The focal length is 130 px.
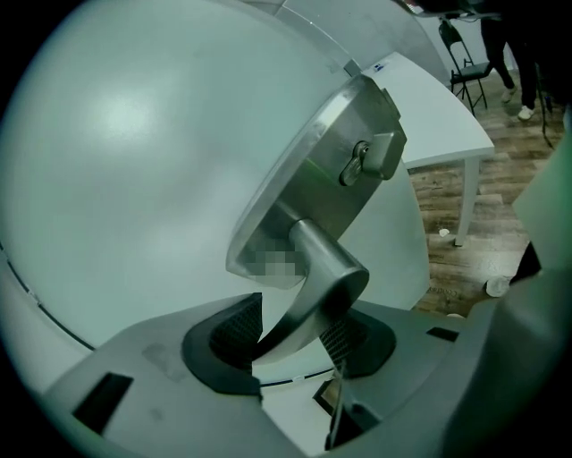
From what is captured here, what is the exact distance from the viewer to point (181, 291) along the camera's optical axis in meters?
0.342

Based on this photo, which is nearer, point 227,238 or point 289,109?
point 227,238

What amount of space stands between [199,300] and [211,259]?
14.6cm

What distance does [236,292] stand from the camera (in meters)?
0.435

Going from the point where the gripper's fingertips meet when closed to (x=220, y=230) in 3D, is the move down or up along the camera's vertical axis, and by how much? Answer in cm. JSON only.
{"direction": "up", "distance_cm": 4.6}

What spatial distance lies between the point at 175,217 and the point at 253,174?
0.291 meters

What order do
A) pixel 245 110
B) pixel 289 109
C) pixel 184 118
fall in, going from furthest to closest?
pixel 289 109
pixel 245 110
pixel 184 118

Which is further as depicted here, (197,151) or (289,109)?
(289,109)

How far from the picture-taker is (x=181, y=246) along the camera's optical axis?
346 millimetres

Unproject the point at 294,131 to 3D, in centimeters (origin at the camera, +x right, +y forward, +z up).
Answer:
(2.9, 54.5, 44.7)

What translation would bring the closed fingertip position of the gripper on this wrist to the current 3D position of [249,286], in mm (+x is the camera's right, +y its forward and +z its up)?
(-147, 347, -159)

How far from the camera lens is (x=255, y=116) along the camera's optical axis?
44.7cm

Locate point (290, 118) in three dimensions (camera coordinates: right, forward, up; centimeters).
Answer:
(1.3, 53.5, 51.6)

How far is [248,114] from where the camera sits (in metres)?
0.432

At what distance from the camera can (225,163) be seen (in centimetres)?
40.6

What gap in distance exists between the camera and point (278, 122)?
0.502 m

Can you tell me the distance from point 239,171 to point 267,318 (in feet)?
1.795

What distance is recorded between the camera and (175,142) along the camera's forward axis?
1.033 feet

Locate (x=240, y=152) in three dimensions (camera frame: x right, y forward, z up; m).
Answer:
(-0.166, 0.425, 0.266)

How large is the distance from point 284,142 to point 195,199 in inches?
16.38

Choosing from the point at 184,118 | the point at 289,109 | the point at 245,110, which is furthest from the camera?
the point at 289,109

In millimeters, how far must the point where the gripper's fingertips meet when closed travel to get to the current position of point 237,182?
422

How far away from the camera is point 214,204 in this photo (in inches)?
15.60

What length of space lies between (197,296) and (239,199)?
355 mm

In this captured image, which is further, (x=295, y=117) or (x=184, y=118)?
(x=295, y=117)

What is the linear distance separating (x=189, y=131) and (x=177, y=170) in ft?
0.467
